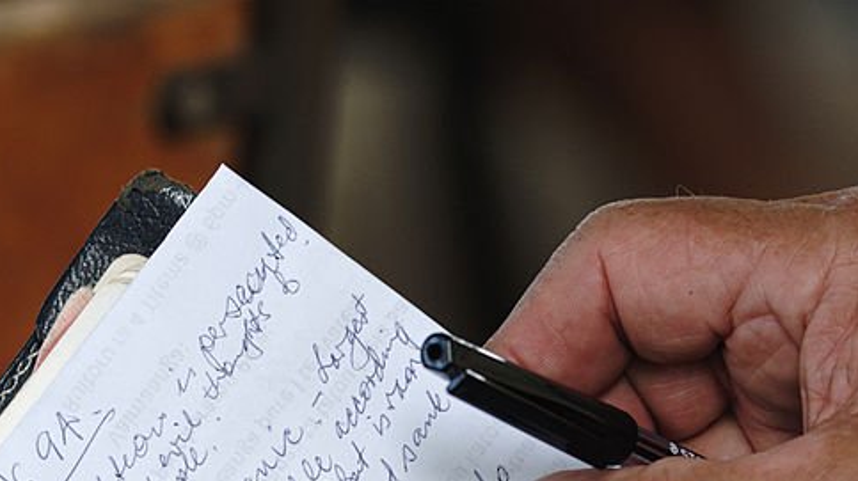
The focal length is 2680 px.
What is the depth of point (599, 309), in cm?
50.9
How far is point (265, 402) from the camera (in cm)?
46.1
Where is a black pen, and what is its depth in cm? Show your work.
Position in the image: (544, 405)
Edges: (420, 348), (700, 457)
Apparent size = √((700 - 420)² + (457 - 348)²) = 300 px
Actual size ≈ 5.2 cm
Depth = focal length × actual size / apparent size = 2680 × 5.2 / 300 = 46.5 cm
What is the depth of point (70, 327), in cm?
46.1
